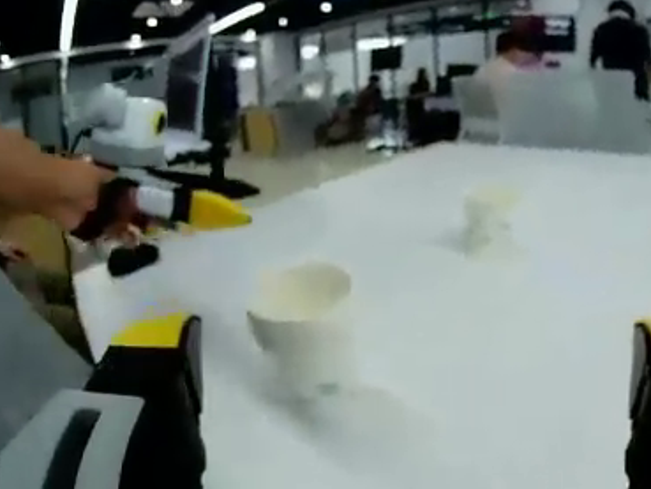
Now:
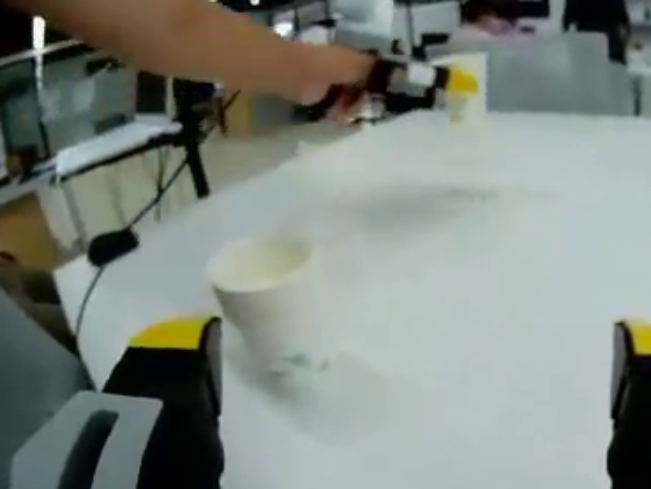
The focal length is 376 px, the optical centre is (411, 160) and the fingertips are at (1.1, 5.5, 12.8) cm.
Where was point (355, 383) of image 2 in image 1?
[380, 413]
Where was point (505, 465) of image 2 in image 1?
out of view
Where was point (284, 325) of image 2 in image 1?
[320, 358]
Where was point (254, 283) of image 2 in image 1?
[291, 313]
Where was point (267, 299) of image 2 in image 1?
[302, 329]
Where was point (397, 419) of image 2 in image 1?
[421, 449]
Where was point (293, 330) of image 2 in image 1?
[328, 363]
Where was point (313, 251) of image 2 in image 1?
[350, 286]
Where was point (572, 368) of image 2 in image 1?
[590, 402]
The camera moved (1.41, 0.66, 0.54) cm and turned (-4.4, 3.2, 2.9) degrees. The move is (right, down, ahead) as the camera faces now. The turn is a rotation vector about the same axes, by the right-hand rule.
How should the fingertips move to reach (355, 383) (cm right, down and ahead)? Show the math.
Match in image 1: (380, 413)
Lens distortion: too large to triangulate
Depth: about 24.0 cm
Right of the camera: about -4.1 cm
Down from the camera: about 16.6 cm
Offset = (right, down, depth) - fingertips = (-4.1, 16.6, 24.0) - (1.1, 5.5, 12.8) = (-5.2, 11.1, 11.2) cm
If I closed now, would that point be between the fingertips? no
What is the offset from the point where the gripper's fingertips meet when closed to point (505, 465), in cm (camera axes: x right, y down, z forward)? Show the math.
Match in image 1: out of view, so can't triangulate
Depth: about 16.1 cm
Right of the camera: about 5.5 cm
Down from the camera: about 18.0 cm
Offset = (right, down, depth) - fingertips = (5.5, 18.0, 16.1) - (1.1, 5.5, 12.8) = (4.4, 12.5, 3.3) cm
If I closed now, would that point be between the fingertips? no
